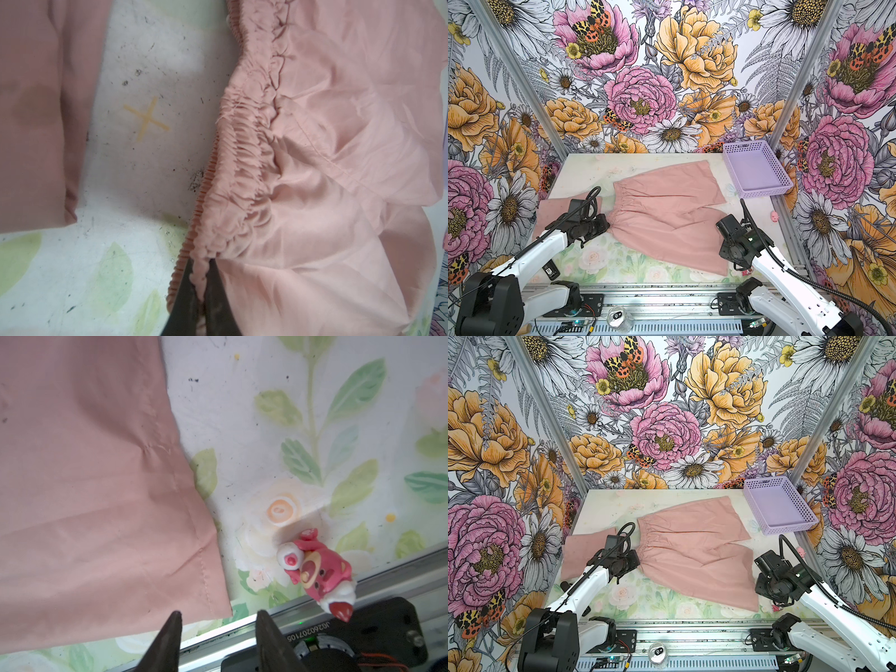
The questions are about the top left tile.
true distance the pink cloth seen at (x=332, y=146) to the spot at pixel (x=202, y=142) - 123 mm
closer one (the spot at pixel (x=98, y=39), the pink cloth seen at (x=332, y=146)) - the spot at pixel (x=98, y=39)
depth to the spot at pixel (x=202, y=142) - 153 mm
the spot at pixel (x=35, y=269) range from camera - 101 mm
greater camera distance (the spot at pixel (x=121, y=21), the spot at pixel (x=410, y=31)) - the spot at pixel (x=410, y=31)
